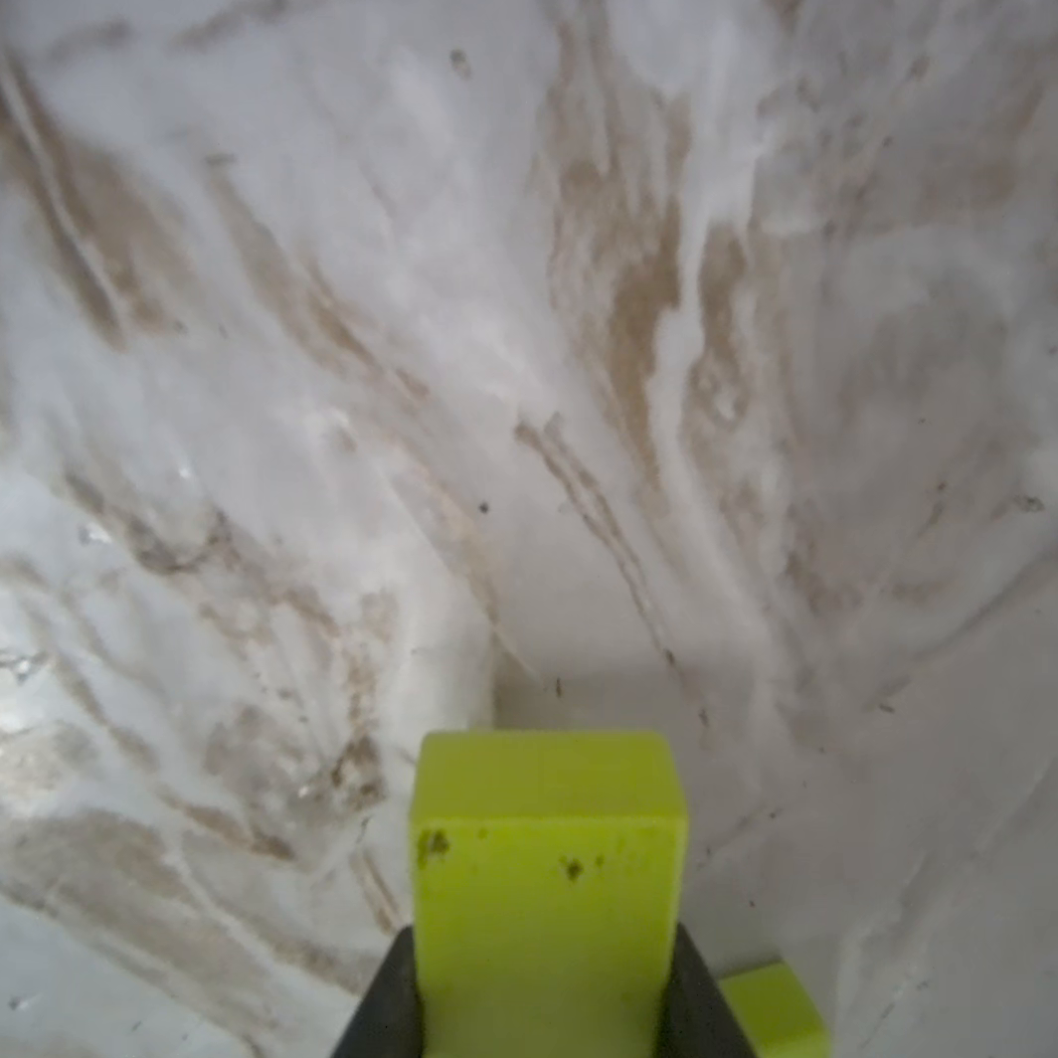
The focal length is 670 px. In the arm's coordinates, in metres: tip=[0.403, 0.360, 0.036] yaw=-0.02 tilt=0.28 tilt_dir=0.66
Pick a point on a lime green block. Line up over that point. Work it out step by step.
Lime green block: at (547, 818)
Where the gripper would land: (547, 960)
Gap right in the image ≈ -0.004 m
Gap up in the image ≈ 0.033 m
Image right, in the arm's axes = (cos(yaw), sin(yaw)) = (cos(-0.02), sin(-0.02)) = (1.000, -0.020)
Image up, in the arm's axes = (-sin(yaw), cos(yaw)) = (0.020, 1.000)
Move = gap right × image right + gap up × image up = -0.004 × (1.000, -0.020) + 0.033 × (0.020, 1.000) = (-0.003, 0.033) m
Goal = tip + move = (0.403, 0.360) + (-0.003, 0.033) = (0.400, 0.393) m
Length of the move = √((-0.003)² + 0.033²) = 0.033 m
Lined up before the move (within 0.02 m)? 0.033 ≥ 0.02, so no
